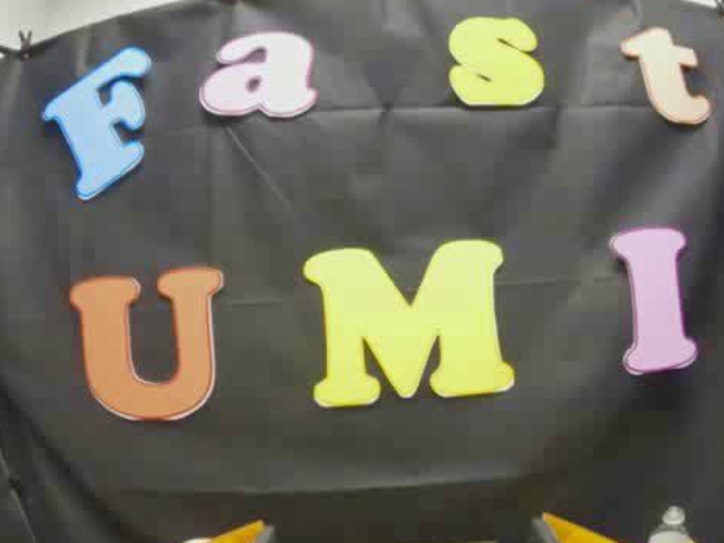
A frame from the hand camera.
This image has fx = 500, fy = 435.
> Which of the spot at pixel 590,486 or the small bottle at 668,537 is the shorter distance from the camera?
the small bottle at 668,537
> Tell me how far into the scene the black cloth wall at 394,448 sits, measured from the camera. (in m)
0.824m
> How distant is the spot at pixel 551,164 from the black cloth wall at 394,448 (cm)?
67.8cm
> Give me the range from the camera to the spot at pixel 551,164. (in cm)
90.3cm
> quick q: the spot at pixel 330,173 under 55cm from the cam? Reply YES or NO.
NO
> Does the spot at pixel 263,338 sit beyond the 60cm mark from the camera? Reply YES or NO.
YES
